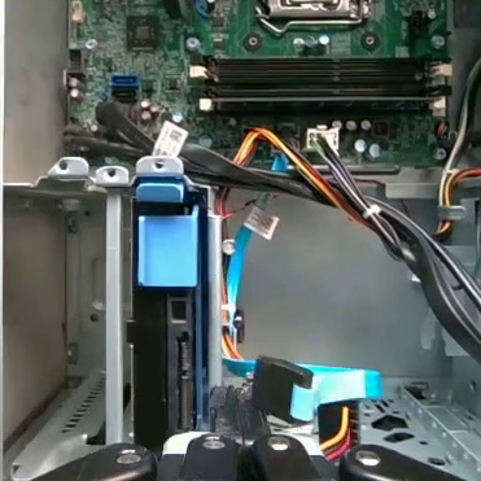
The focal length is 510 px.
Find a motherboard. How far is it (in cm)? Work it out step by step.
Position in the image: (232, 12)
Edges: (69, 29), (447, 29)
Apparent size = 447 − 69 = 378 px
Actual size ≈ 24.5 cm
Distance from the camera = focal length × actual size / apparent size = 510 × 24.5 / 378 = 33.1 cm
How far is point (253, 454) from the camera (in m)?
0.11
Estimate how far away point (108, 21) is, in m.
0.33
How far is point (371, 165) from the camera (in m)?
0.33
